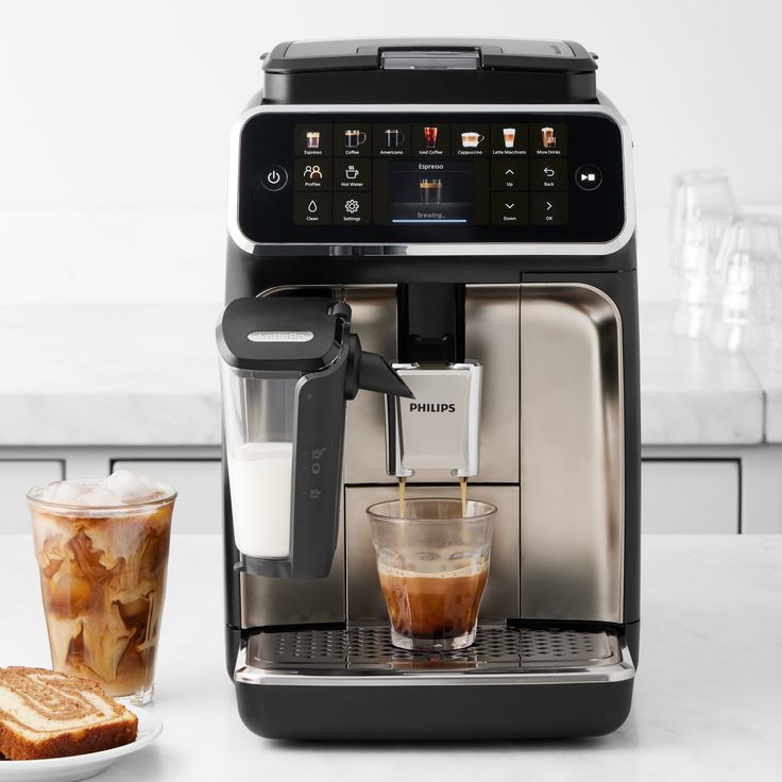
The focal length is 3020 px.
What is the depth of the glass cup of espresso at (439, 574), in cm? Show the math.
Edge pixels: (431, 497), (431, 651)
True size ~ 8.3 cm
Apparent size = 651 - 497 = 154 px
Distance = focal length * true size / apparent size = 3020 * 8.3 / 154 = 162.8 cm
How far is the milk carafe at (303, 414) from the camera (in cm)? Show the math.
Edge pixels: (314, 297), (314, 579)
True size ~ 14.9 cm
Apparent size = 579 - 297 = 282 px
Distance = focal length * true size / apparent size = 3020 * 14.9 / 282 = 159.6 cm
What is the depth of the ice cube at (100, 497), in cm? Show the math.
Edge pixels: (83, 499), (121, 499)
True size ~ 2.1 cm
Apparent size = 121 - 83 = 38 px
Distance = focal length * true size / apparent size = 3020 * 2.1 / 38 = 166.9 cm
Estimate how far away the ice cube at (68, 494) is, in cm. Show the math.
Edge pixels: (41, 493), (89, 493)
True size ~ 2.6 cm
Apparent size = 89 - 41 = 48 px
Distance = focal length * true size / apparent size = 3020 * 2.6 / 48 = 163.6 cm
